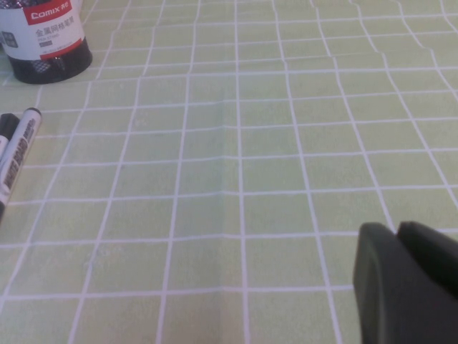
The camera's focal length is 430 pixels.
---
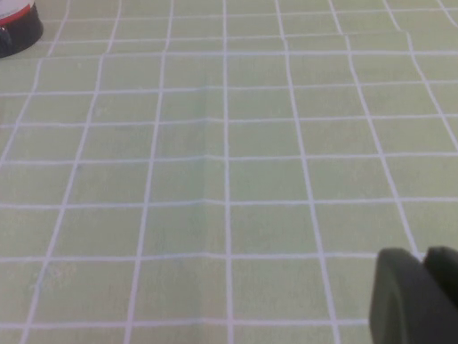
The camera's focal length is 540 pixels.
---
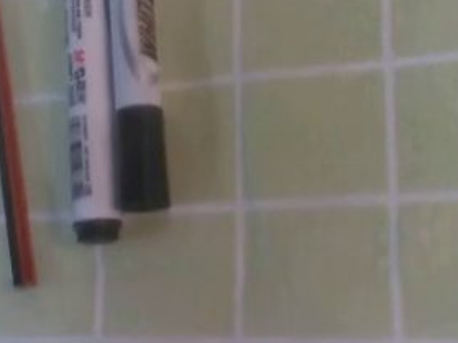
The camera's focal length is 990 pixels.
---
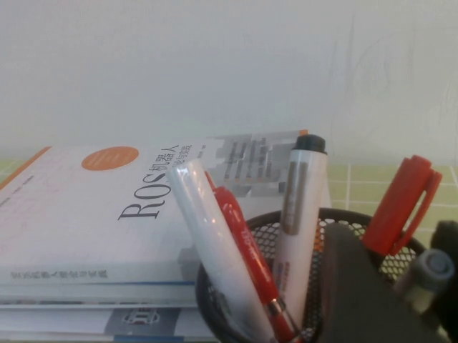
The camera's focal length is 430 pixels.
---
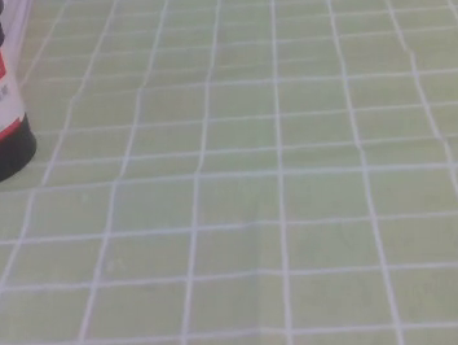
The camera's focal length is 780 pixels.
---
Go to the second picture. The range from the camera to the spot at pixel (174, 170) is thirty-three centimetres.
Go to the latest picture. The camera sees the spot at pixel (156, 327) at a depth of thirty-six centimetres.
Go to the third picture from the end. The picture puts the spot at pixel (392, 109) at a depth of twenty-nine centimetres.
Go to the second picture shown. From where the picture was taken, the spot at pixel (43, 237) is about twenty-nine centimetres away.
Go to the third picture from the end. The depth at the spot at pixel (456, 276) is twenty-seven centimetres.
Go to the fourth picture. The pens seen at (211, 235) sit sixteen centimetres from the camera.
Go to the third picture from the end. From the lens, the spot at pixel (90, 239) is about thirty-one centimetres away.
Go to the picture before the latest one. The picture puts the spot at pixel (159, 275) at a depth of twenty-six centimetres.
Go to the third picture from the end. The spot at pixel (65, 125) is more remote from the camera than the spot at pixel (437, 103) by five centimetres.
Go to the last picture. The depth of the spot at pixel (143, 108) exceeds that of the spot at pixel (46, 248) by twelve centimetres.
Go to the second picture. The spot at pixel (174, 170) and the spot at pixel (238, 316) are eleven centimetres apart.
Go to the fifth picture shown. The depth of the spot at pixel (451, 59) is fifty-six centimetres.
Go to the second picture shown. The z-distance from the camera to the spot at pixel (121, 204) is thirty-one centimetres.
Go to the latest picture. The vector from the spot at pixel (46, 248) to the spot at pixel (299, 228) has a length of fourteen centimetres.
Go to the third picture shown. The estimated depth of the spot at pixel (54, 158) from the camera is thirty-three centimetres.
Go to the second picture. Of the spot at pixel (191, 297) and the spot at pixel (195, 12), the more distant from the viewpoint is the spot at pixel (195, 12).
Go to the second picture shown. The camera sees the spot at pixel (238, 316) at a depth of twenty-five centimetres.
